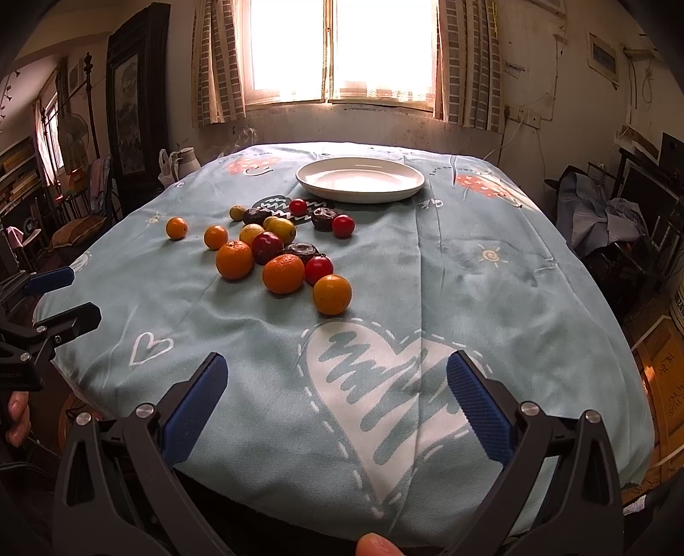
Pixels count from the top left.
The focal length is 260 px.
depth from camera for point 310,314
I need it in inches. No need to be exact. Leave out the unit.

10

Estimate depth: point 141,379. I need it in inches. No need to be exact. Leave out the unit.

6

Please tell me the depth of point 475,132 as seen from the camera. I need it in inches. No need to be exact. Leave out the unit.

41

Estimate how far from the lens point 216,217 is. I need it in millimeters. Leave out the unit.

421

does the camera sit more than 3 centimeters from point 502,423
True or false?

True.

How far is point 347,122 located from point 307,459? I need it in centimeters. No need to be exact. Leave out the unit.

139

